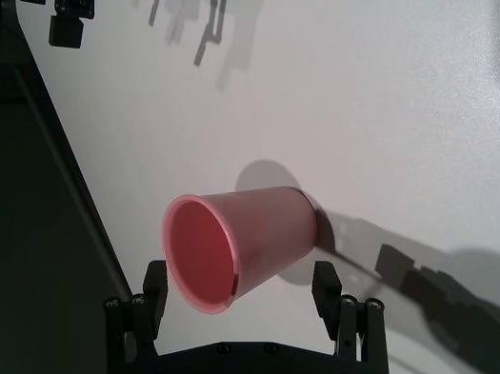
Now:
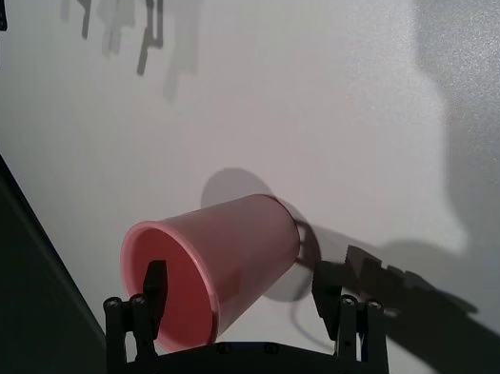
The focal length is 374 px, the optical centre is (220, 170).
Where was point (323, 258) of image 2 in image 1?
[337, 251]
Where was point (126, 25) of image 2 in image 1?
[189, 19]
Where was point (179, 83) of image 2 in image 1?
[230, 77]
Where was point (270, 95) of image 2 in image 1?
[310, 99]
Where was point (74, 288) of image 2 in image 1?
[107, 252]
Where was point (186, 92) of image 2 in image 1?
[235, 87]
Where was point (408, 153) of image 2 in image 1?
[424, 167]
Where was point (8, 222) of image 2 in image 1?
[54, 183]
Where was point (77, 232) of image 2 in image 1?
[120, 199]
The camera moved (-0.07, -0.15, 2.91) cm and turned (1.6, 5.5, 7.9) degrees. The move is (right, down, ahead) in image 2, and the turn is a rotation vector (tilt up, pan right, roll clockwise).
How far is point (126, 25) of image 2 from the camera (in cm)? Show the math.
Same point in image 1: (189, 19)
Lens distortion: small
Corrected for the turn = (189, 19) rotated by (-1.6, -5.5, -7.9) degrees = (133, 37)
Disparity in y = 37 - 25 = 12 px
Pixels from centre = 37 - 170 = -133 px
Depth = (focal length × move down - pixels from centre × move ahead) / disparity = (374 × (-0.15) - (-133) × 2.91) / 12 = (-56.1 - (-387.03)) / 12 = 330.93 / 12 = 27.6 cm
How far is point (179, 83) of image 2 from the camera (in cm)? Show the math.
Same point in image 1: (230, 77)
Lens distortion: small
Corrected for the turn = (230, 77) rotated by (-1.6, -5.5, -7.9) degrees = (182, 90)
Disparity in y = 90 - 83 = 7 px, too small to triangulate
Depth ≈ 25.8 cm
